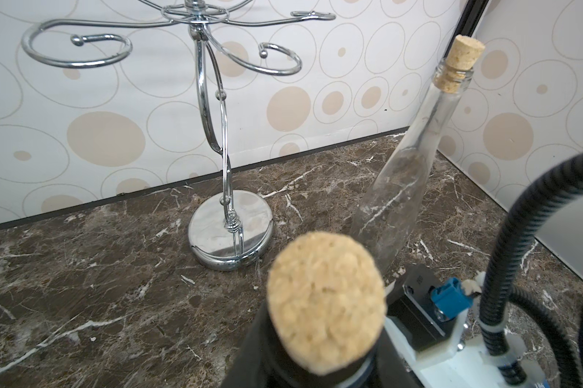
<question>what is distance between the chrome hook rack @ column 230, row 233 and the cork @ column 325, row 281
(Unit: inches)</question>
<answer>Around 14.9 in</answer>
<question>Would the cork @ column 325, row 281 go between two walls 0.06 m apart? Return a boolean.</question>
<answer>True</answer>
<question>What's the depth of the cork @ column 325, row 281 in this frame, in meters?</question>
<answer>Around 0.068 m</answer>
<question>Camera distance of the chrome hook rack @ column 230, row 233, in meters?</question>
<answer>Around 0.411 m</answer>
